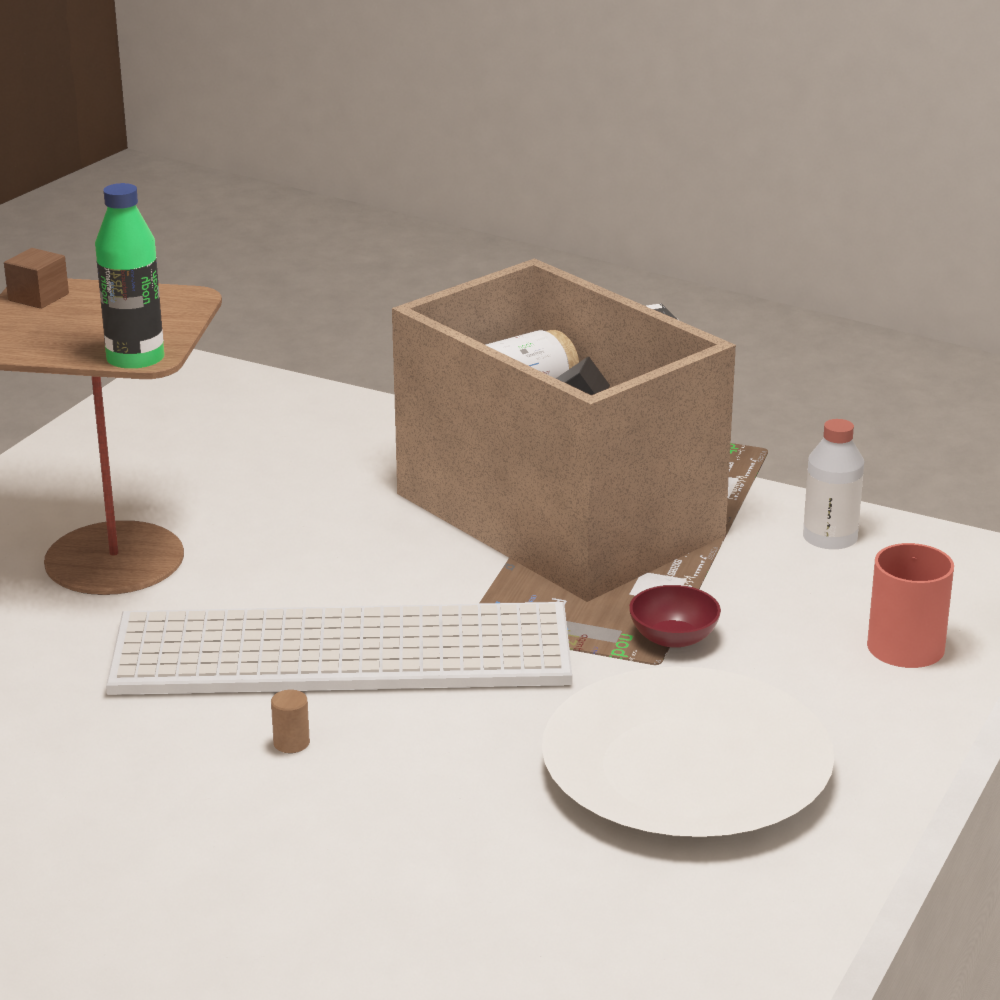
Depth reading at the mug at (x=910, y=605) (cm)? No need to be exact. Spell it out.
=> Two hundred six centimetres.
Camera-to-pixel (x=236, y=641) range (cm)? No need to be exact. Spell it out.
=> Two hundred ten centimetres.
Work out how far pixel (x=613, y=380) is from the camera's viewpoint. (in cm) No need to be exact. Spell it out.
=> Two hundred thirty-four centimetres.
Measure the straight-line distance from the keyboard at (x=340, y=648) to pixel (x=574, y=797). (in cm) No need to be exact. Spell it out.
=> Thirty-three centimetres.
